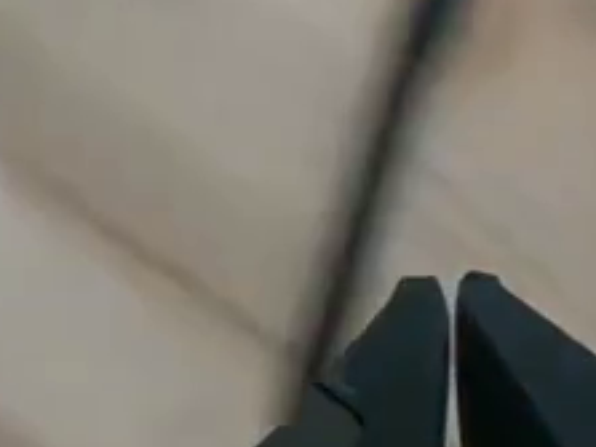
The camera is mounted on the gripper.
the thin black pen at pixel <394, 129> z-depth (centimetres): 21.8
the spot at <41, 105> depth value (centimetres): 24.3
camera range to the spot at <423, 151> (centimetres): 21.6
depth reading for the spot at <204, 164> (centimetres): 23.0
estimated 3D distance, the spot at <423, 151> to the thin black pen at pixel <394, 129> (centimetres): 0.9
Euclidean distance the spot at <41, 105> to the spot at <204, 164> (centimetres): 5.0
